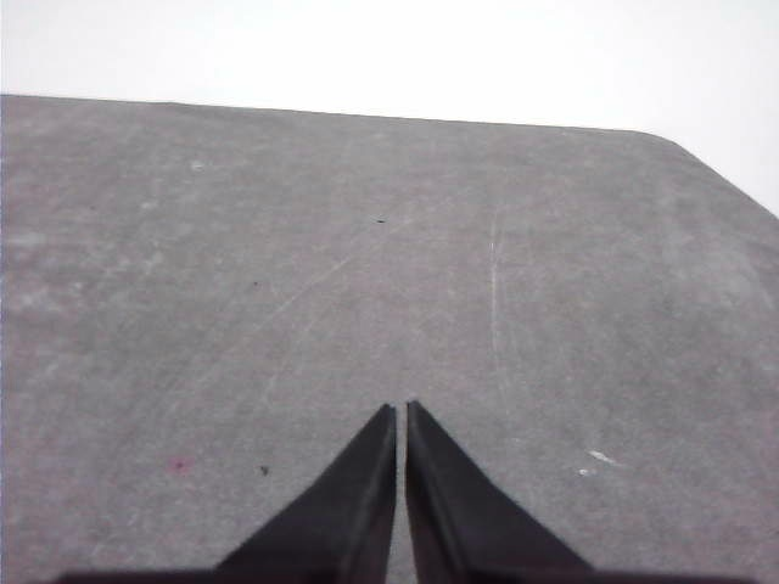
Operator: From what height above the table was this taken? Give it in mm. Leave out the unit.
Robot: 206
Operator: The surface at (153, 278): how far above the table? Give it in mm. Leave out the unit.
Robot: 0
